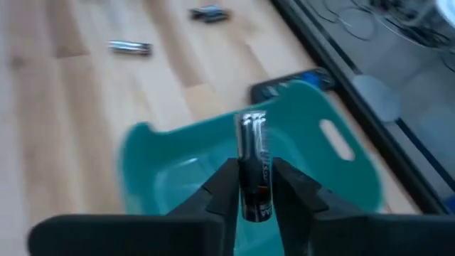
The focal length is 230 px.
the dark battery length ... 1.9 inches
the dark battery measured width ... 0.5 inches
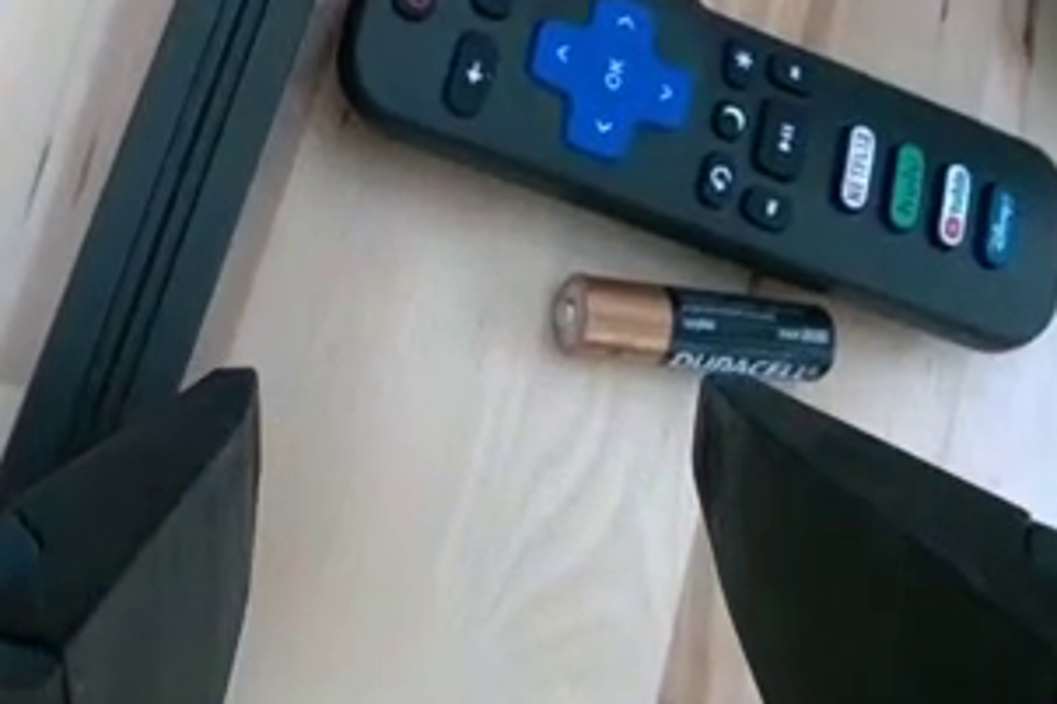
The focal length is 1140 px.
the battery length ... 2.0 inches
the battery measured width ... 0.6 inches
